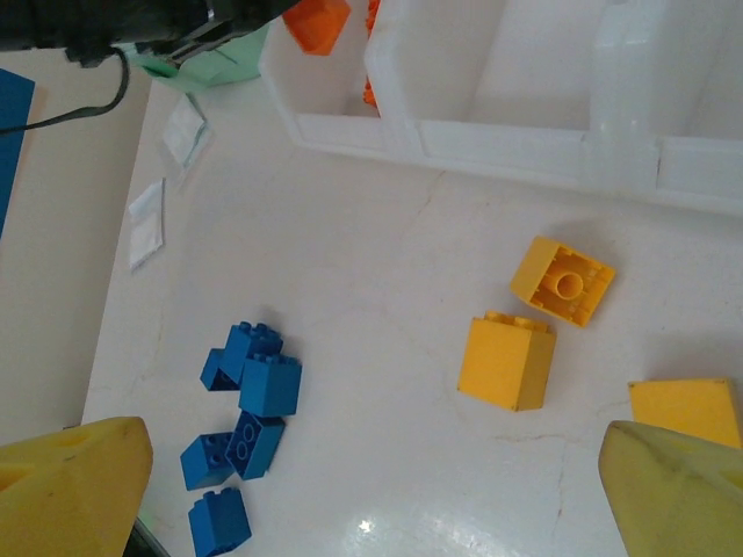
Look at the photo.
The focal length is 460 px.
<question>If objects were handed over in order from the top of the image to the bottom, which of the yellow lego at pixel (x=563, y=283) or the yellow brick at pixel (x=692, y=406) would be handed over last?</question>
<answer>The yellow brick.</answer>
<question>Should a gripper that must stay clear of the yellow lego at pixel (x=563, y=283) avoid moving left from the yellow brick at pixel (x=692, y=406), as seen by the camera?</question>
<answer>Yes.</answer>
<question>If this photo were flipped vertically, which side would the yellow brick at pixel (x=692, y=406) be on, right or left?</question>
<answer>Right.</answer>
